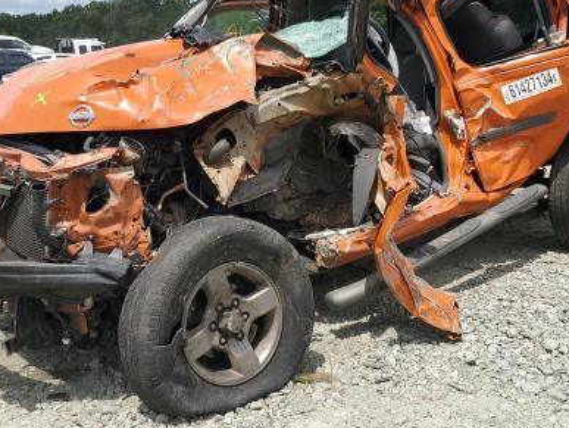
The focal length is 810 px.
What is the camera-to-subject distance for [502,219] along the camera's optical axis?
521 centimetres

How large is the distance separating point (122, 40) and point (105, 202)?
11.2ft

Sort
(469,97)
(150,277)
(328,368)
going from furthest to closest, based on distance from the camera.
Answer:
(469,97), (328,368), (150,277)

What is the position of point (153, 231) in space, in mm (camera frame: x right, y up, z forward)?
(-655, -87, 4067)

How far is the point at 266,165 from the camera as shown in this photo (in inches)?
169

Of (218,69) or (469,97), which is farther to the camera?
(469,97)

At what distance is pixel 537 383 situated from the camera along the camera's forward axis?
3.90 meters

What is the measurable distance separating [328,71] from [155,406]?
1894mm

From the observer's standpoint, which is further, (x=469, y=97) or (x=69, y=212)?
(x=469, y=97)

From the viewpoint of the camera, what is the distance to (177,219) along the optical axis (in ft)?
13.8

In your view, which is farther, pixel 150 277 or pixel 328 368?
pixel 328 368

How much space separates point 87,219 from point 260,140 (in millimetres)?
988

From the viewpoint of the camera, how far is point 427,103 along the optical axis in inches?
197

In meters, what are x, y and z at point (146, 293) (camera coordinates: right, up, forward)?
(-0.58, -0.33, 3.44)

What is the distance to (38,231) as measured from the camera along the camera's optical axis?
3440 millimetres

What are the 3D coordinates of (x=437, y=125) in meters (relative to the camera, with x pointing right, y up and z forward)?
(0.94, 0.54, 4.94)

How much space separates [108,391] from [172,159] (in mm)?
1187

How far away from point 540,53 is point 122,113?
299cm

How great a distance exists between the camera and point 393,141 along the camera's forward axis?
444 centimetres

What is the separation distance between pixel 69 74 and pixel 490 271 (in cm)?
312

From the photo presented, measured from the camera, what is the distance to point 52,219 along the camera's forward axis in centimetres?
349

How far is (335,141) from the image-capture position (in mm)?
4526

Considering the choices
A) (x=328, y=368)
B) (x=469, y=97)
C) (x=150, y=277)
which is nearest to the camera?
(x=150, y=277)
